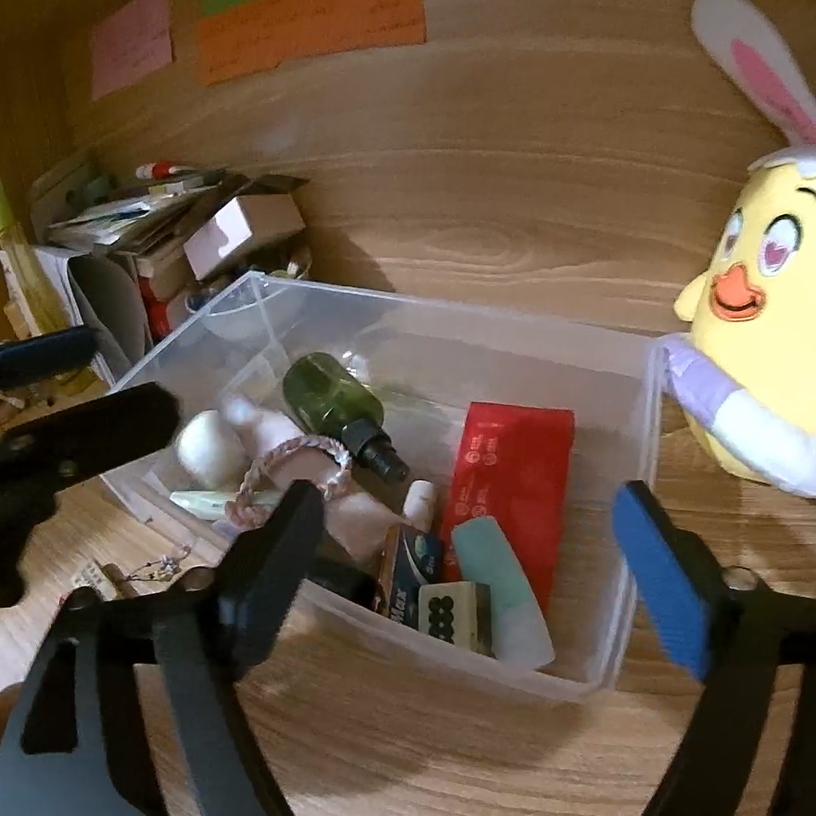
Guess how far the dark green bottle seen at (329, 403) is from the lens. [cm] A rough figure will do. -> 23 cm
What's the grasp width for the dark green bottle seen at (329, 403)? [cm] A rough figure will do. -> 3 cm
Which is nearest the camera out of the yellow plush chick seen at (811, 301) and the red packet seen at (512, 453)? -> the yellow plush chick
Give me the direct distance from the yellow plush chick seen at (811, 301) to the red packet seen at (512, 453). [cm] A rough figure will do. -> 15 cm
